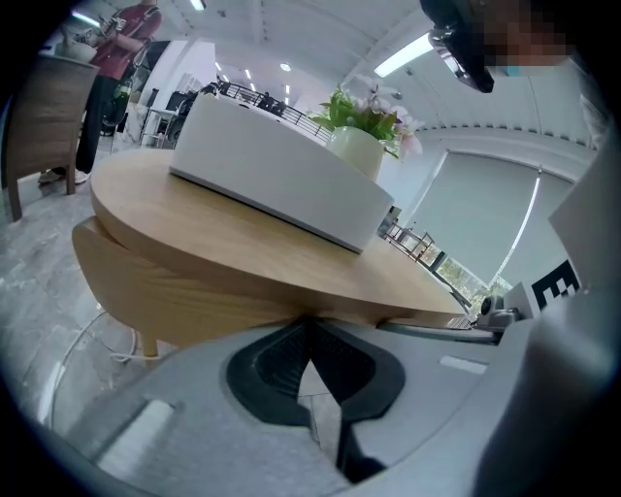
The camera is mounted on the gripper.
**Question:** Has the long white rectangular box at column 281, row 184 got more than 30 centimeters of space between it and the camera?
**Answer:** Nope.

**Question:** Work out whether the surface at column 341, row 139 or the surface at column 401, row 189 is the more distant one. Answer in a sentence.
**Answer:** The more distant is the surface at column 401, row 189.

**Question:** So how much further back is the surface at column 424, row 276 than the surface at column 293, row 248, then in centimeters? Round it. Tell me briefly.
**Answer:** By about 30 centimeters.

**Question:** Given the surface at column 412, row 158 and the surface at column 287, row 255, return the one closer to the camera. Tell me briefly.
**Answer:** Should be the surface at column 287, row 255.

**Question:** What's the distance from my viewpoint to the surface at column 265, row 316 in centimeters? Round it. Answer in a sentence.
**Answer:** I'd estimate 10 centimeters.

